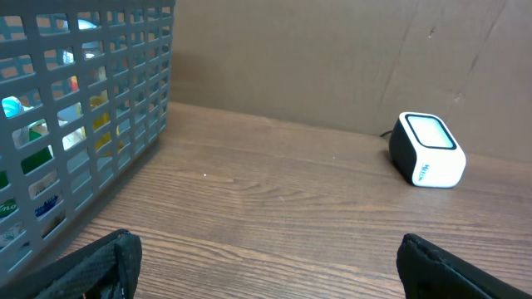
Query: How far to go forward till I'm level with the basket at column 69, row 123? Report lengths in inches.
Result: 5.6 in or so.
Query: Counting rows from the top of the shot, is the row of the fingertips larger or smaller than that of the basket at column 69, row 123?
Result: The row number is larger for the fingertips.
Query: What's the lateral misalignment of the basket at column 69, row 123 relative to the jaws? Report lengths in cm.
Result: Estimate: 16.7 cm to the left.
